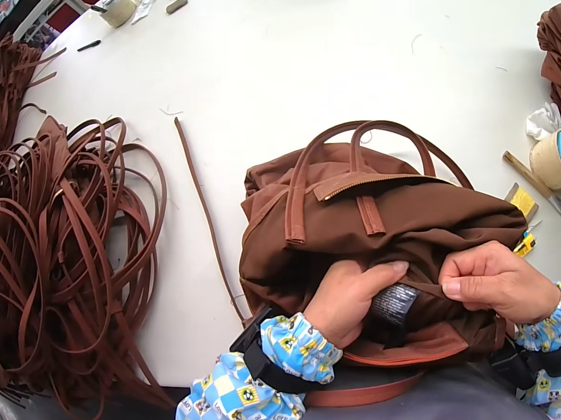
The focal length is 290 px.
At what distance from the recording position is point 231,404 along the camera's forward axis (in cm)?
18.3

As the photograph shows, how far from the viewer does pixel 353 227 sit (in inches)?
8.88

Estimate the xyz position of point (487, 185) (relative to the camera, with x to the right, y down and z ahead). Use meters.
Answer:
(0.310, -0.045, 0.351)

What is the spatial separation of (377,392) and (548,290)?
0.17 meters

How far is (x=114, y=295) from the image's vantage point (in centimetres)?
40.7

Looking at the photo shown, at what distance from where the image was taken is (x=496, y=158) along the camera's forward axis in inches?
14.04

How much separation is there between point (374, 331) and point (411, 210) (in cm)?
12.0

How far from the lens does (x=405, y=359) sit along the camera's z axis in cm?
19.9

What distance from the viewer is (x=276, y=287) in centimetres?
28.9

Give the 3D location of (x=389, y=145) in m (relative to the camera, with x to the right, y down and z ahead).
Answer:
(0.163, -0.102, 0.406)

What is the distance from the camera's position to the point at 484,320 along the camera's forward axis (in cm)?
17.9

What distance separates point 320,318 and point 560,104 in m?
0.58

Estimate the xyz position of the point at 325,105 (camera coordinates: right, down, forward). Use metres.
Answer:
(0.068, -0.174, 0.446)

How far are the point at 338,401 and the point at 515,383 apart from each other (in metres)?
0.18

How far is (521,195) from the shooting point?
33.2 cm

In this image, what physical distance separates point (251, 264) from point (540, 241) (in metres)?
0.44

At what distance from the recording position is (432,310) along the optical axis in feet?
0.66

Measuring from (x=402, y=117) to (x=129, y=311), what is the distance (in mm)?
559
